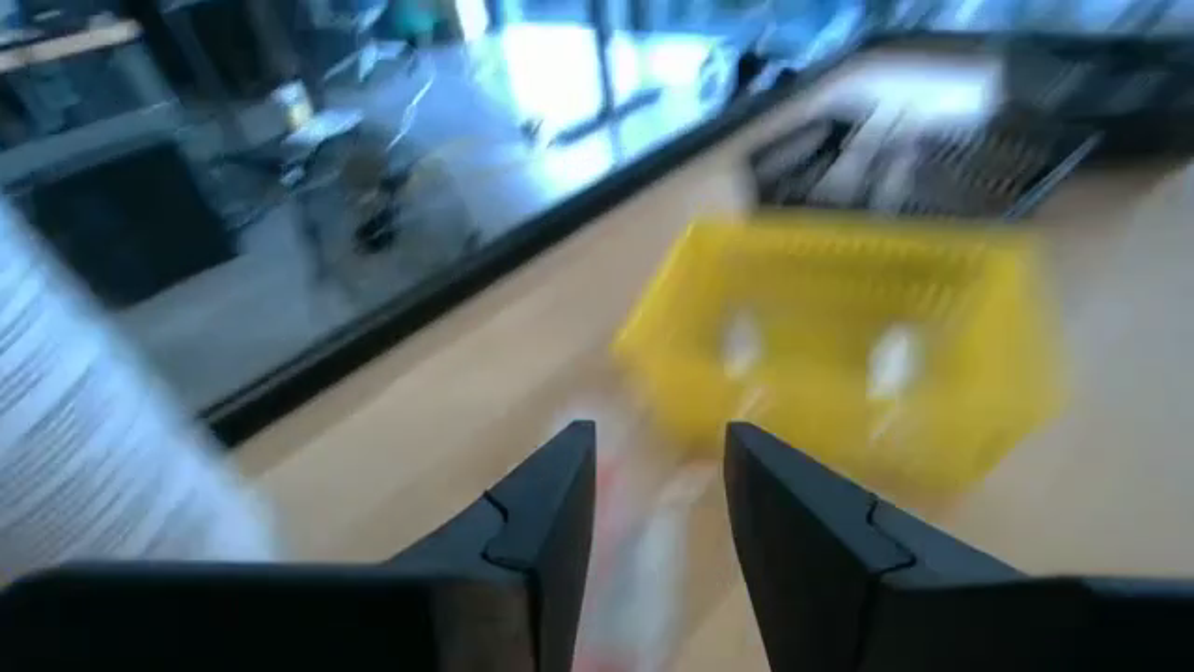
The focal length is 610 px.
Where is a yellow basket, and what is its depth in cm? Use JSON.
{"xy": [831, 280], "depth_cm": 29.7}
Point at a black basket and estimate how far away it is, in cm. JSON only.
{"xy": [943, 170], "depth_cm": 36.8}
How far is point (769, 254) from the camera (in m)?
0.302
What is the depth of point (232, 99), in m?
2.876
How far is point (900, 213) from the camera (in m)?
0.346
